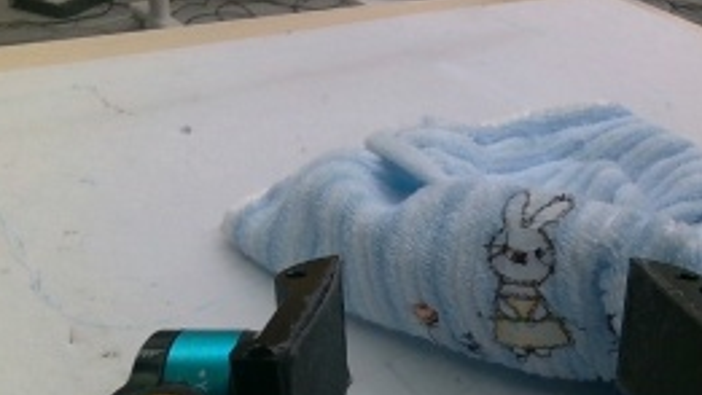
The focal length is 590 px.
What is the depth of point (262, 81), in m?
0.342
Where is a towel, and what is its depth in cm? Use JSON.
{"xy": [485, 221], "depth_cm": 17.8}
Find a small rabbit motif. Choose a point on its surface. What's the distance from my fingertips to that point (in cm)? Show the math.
Where the fingertips would meet: pixel (477, 312), depth: about 11.4 cm
Small rabbit motif: pixel (533, 334), depth: about 18.3 cm
Forward = object depth - fingertip depth = 18.3 - 11.4 = 6.9 cm
Right of the fingertips: about 2.4 cm
Down from the fingertips: about 1.1 cm
Straight-line distance = sqrt(forward^2 + right^2 + down^2) = sqrt(6.9^2 + 2.4^2 + 1.1^2) = 7.4 cm
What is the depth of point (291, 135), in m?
0.302
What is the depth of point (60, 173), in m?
0.248
